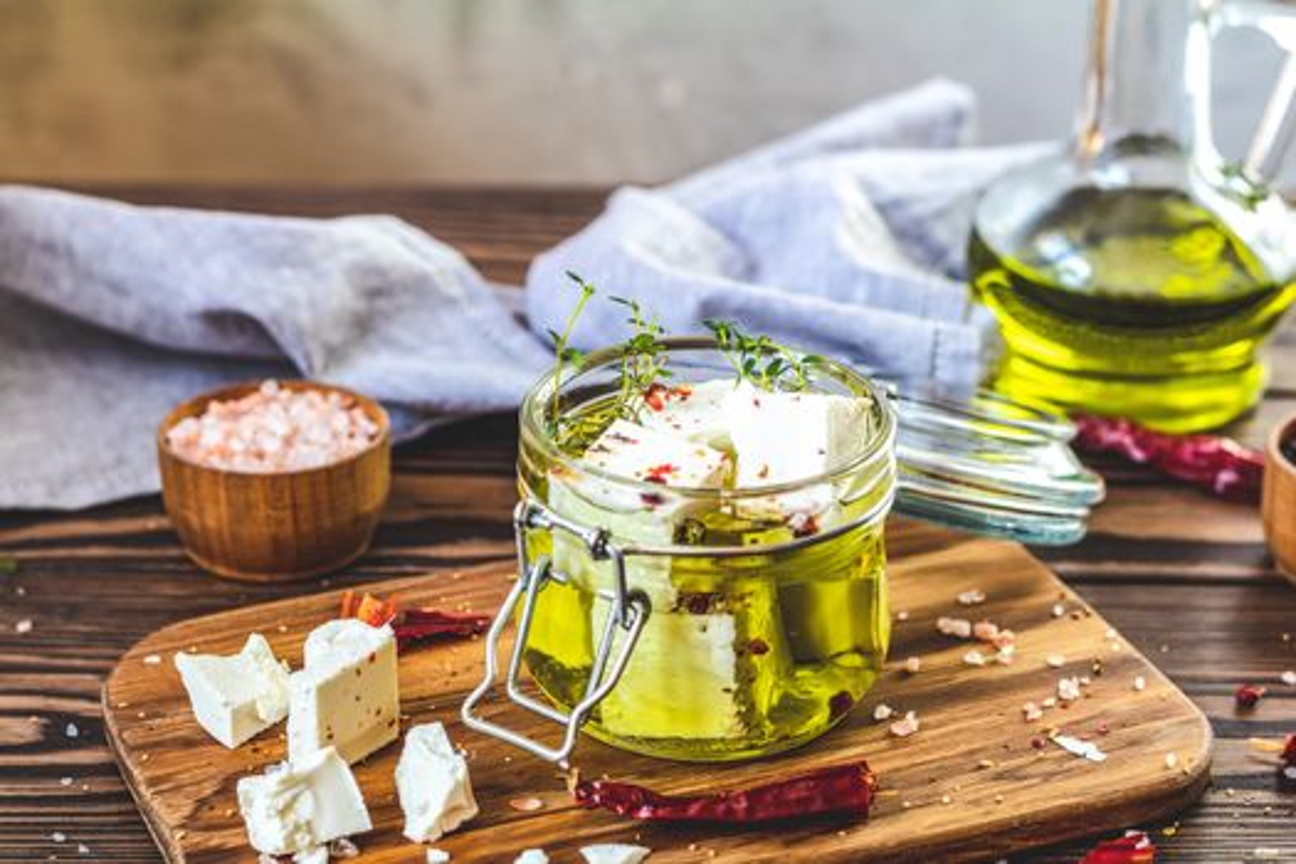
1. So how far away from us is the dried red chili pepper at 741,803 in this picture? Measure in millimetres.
The depth is 685 millimetres.
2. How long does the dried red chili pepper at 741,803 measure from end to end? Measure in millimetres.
72 millimetres.
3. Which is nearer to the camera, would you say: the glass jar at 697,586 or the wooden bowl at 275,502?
That's the glass jar.
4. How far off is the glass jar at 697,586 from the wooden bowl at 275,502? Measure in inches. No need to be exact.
Straight line: 6 inches.
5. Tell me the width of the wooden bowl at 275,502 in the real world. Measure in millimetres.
Approximately 62 millimetres.
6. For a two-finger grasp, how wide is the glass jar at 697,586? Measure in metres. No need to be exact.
Around 0.09 metres, I'd say.
